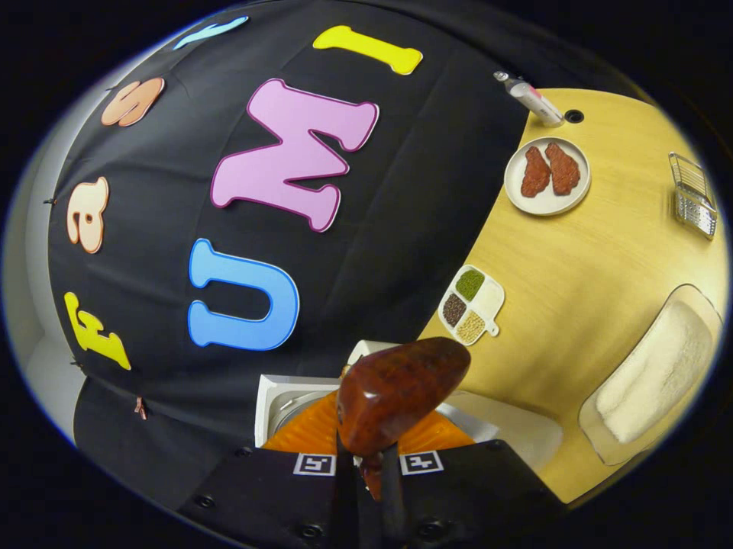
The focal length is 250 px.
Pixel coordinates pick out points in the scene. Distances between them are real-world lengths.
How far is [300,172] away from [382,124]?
0.228 metres

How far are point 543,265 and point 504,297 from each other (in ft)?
0.343

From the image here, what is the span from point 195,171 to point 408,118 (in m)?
0.509

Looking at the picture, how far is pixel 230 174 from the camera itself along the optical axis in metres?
0.428

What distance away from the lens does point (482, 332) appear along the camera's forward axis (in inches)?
17.13

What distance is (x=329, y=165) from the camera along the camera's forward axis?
18.84 inches

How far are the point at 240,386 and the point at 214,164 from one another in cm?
70.1

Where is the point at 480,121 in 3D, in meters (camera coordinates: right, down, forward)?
(0.318, -0.487, 0.499)

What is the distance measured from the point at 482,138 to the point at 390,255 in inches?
18.20

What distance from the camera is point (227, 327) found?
0.549 meters

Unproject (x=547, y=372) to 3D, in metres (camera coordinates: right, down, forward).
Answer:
(0.292, 0.176, 0.282)

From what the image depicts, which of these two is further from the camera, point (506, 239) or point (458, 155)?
point (458, 155)

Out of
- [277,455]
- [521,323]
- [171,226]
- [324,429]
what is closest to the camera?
[277,455]

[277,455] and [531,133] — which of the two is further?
[531,133]

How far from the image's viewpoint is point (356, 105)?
43.1 centimetres

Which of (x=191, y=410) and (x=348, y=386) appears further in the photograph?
(x=191, y=410)

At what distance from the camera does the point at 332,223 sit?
0.530m

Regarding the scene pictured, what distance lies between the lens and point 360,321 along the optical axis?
0.639 m

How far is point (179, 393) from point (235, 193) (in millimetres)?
732

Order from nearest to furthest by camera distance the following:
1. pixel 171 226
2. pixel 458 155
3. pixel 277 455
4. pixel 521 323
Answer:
pixel 277 455
pixel 521 323
pixel 171 226
pixel 458 155

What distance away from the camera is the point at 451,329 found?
525 millimetres

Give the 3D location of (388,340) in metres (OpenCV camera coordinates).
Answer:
(0.064, 0.218, 0.687)

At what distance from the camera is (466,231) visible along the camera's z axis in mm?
614
